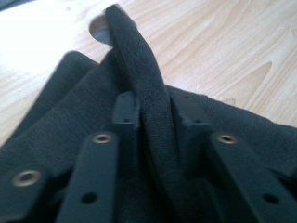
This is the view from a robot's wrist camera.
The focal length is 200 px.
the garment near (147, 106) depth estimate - 3.9 inches
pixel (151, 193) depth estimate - 3.9 inches
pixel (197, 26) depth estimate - 8.9 inches
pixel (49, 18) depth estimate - 8.0 inches
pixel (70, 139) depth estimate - 4.8 inches
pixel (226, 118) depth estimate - 6.1 inches
